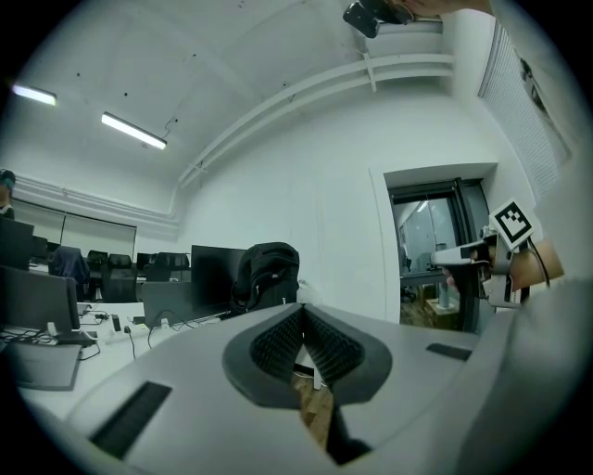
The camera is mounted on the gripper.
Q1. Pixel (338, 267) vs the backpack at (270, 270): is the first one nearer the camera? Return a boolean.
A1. False

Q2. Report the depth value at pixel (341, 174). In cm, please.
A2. 119.4 cm.

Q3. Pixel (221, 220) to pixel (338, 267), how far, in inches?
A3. 69.7 in.

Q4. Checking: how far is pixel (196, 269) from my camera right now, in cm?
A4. 66.9 cm.

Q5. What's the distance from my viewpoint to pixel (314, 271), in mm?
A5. 1168 mm.

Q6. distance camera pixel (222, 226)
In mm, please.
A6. 1902 mm.

